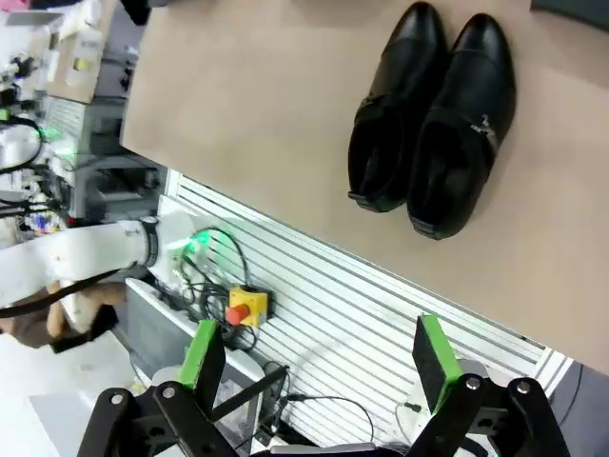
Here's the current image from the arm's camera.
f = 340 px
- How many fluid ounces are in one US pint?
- One US pint contains 16 US fluid ounces.
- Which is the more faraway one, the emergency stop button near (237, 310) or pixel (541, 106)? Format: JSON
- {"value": "emergency stop button near (237, 310)"}
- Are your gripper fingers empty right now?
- Yes, they're empty.
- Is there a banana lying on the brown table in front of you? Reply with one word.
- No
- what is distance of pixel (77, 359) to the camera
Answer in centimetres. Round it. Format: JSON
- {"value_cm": 249}
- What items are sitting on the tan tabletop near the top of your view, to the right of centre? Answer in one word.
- Shoes
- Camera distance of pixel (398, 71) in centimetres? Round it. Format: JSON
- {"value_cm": 34}
